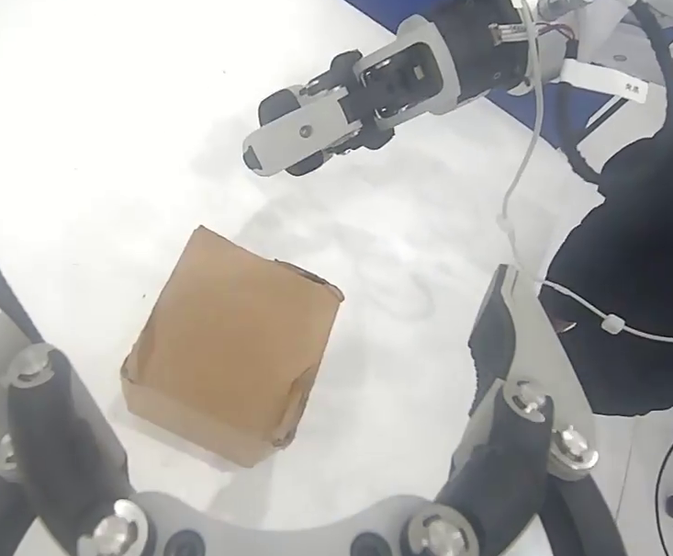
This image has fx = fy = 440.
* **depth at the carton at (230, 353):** 19.1 centimetres.
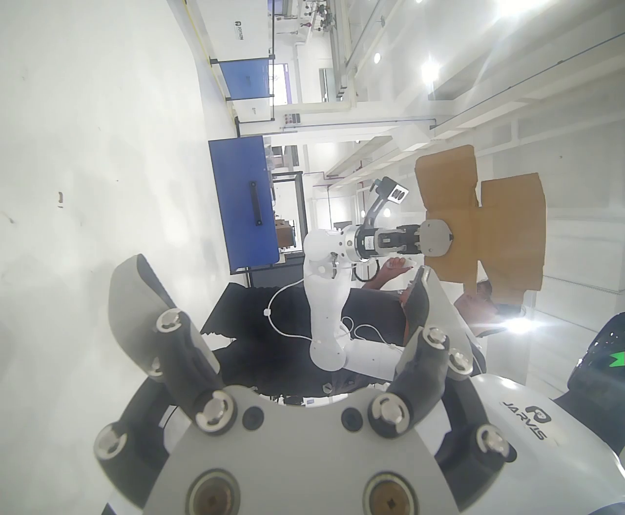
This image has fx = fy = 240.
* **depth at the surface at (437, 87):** 471.6 centimetres.
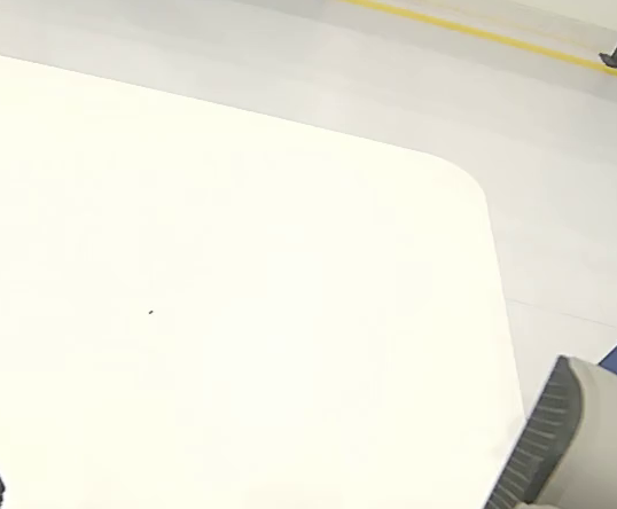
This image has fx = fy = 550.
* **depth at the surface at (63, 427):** 25.0 centimetres.
